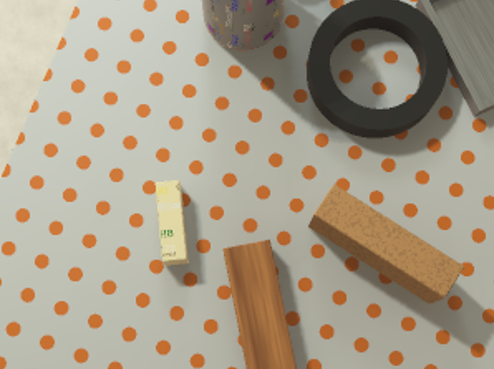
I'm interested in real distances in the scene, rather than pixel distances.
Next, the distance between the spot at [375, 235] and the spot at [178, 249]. about 6 inches
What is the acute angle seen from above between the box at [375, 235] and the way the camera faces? about 59°
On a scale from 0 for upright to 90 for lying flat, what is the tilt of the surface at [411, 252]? about 90°
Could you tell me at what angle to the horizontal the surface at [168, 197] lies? about 0°
